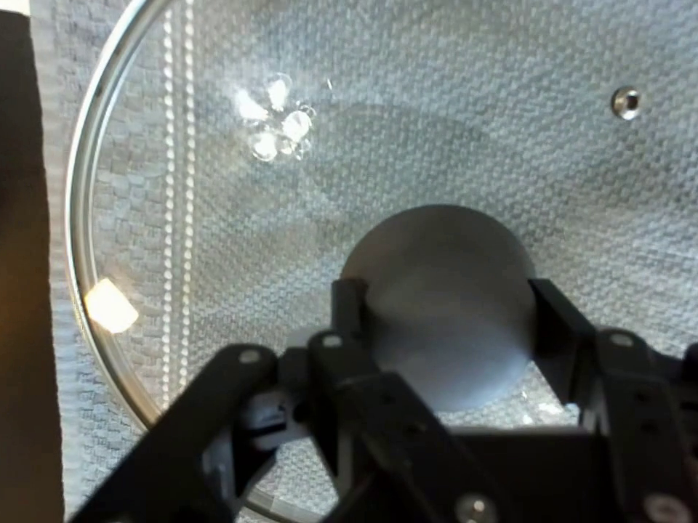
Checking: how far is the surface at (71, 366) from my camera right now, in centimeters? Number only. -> 26.9
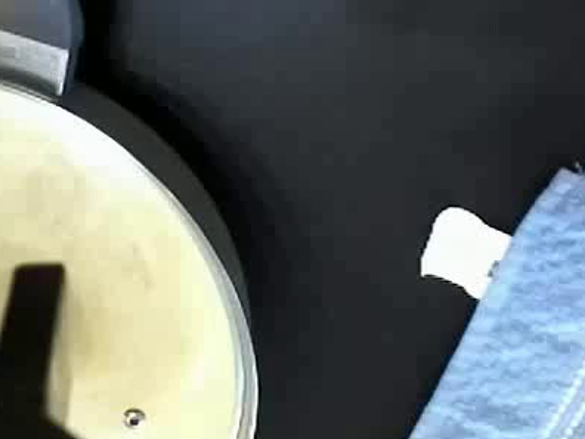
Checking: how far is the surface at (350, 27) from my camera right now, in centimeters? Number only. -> 48.0
